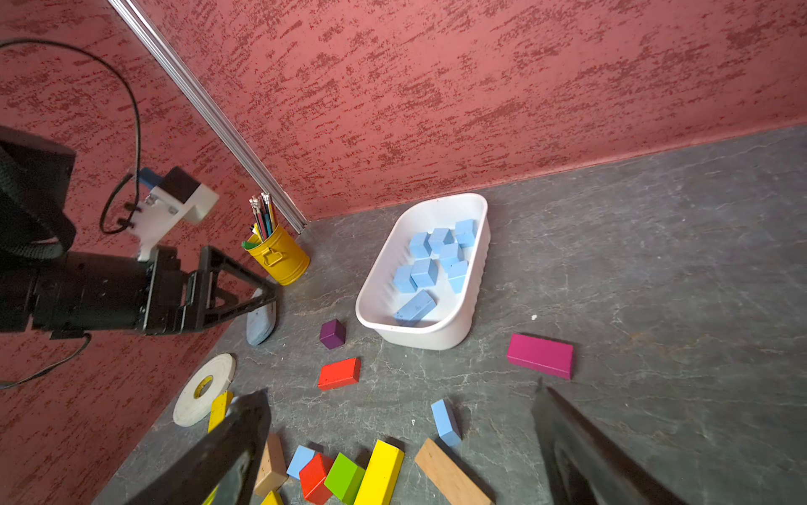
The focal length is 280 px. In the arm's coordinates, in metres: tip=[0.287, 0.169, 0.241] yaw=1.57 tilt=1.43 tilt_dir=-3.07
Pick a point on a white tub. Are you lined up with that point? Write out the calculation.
White tub: pixel (444, 327)
Spot straight below the gripper: below the picture
Offset right in the picture ≈ -0.030 m
Offset up in the picture ≈ 0.163 m
Picture right, in the arm's axes = (cos(yaw), sin(yaw)) = (cos(1.57), sin(1.57)) = (0.001, 1.000)
Picture up, in the arm's axes = (-sin(yaw), cos(yaw)) = (-1.000, 0.001)
Move = offset right × picture right + offset up × picture up = -0.030 × (0.001, 1.000) + 0.163 × (-1.000, 0.001) = (-0.163, -0.030) m
Goal = tip + move = (0.287, 0.169) + (-0.163, -0.030) = (0.124, 0.139) m
Distance to move = √((-0.163)² + (-0.030)²) = 0.166 m
Lined up (within 0.02 m)? 0.166 ≥ 0.02, so no
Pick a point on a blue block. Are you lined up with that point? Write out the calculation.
Blue block: pixel (441, 407)
Spot straight below the gripper: below the picture
Offset right in the picture ≈ -0.054 m
Offset up in the picture ≈ 0.099 m
Picture right, in the arm's axes = (cos(yaw), sin(yaw)) = (cos(1.57), sin(1.57)) = (0.001, 1.000)
Picture up, in the arm's axes = (-sin(yaw), cos(yaw)) = (-1.000, 0.001)
Move = offset right × picture right + offset up × picture up = -0.054 × (0.001, 1.000) + 0.099 × (-1.000, 0.001) = (-0.099, -0.054) m
Goal = tip + move = (0.287, 0.169) + (-0.099, -0.054) = (0.188, 0.115) m
Distance to move = √((-0.099)² + (-0.054)²) = 0.113 m
Lined up (within 0.02 m)? 0.113 ≥ 0.02, so no
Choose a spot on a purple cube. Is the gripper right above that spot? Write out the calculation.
Purple cube: pixel (332, 333)
Spot straight below the gripper: below the picture
Offset right in the picture ≈ -0.217 m
Offset up in the picture ≈ 0.238 m
Picture right, in the arm's axes = (cos(yaw), sin(yaw)) = (cos(1.57), sin(1.57)) = (0.001, 1.000)
Picture up, in the arm's axes = (-sin(yaw), cos(yaw)) = (-1.000, 0.001)
Move = offset right × picture right + offset up × picture up = -0.217 × (0.001, 1.000) + 0.238 × (-1.000, 0.001) = (-0.238, -0.217) m
Goal = tip + move = (0.287, 0.169) + (-0.238, -0.217) = (0.049, -0.048) m
Distance to move = √((-0.238)² + (-0.217)²) = 0.322 m
Lined up (within 0.02 m)? 0.322 ≥ 0.02, so no
